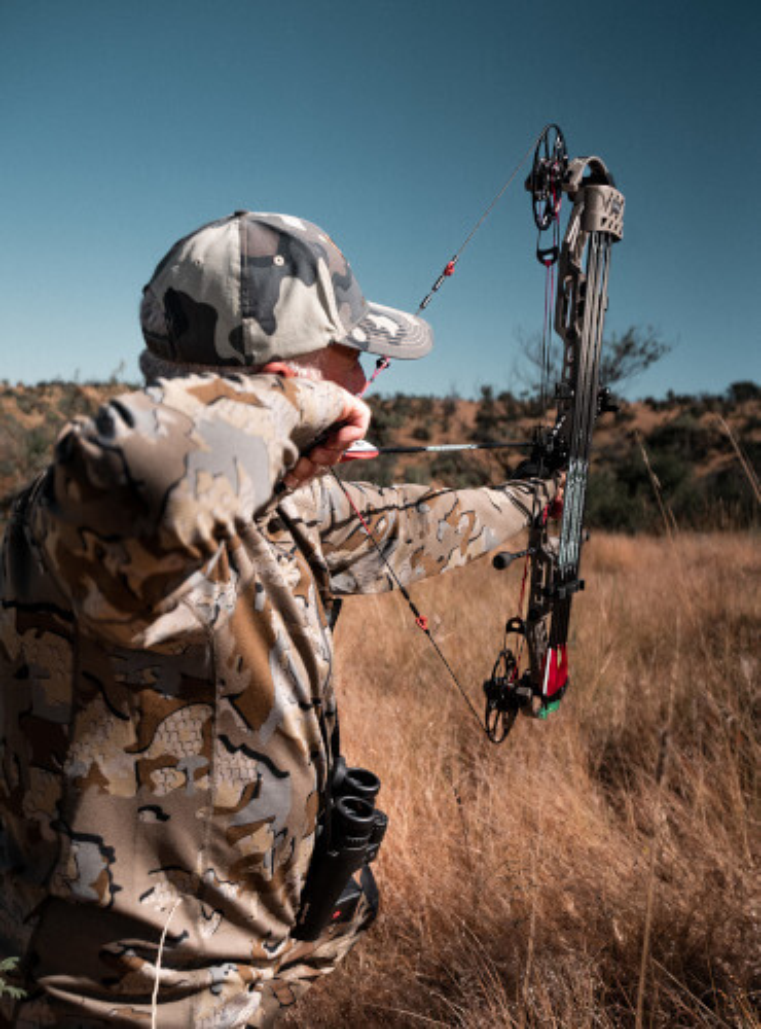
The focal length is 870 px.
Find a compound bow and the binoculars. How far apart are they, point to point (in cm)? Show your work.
Compound bow: at (568, 433), depth ~ 129.6 cm
Binoculars: at (342, 850), depth ~ 81.6 cm
Difference in the image plane ~ 53.8 cm
Depth difference = 129.6 - 81.6 = 48.0 cm
Straight-line distance = sqrt(difference in the image plane**2 + depth difference**2) = sqrt(53.8**2 + 48.0**2) = 72.1 cm
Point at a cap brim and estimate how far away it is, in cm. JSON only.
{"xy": [391, 334], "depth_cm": 83.9}
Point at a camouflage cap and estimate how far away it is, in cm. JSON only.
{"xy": [266, 297], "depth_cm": 71.2}
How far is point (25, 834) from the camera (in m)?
0.69
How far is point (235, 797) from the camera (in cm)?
70.9
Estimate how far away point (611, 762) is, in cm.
164.0
